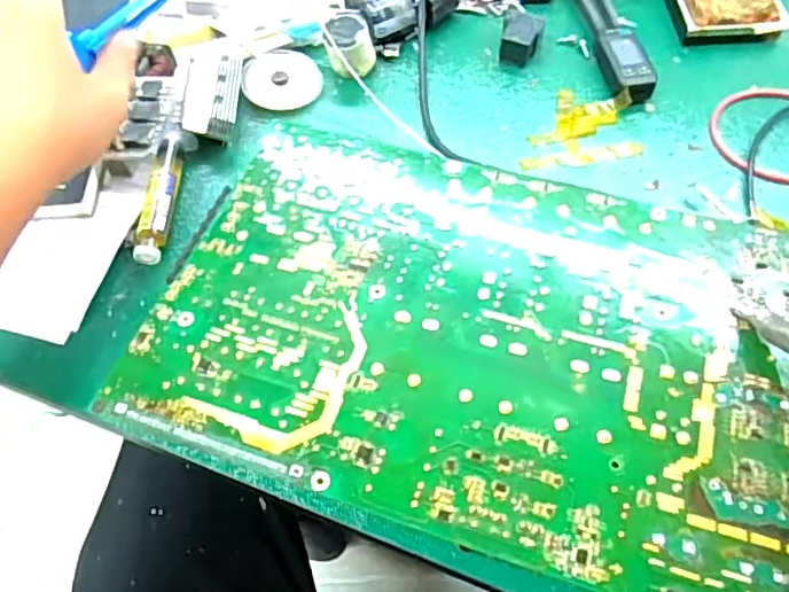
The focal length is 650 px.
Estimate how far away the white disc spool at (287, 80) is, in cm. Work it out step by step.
Opposite edges: (241, 81), (323, 81)
Real size: about 5.6 cm
Size in the image = 323 - 241 = 82 px
Distance from the camera = focal length * real size / size in the image = 650 * 5.6 / 82 = 44.4 cm
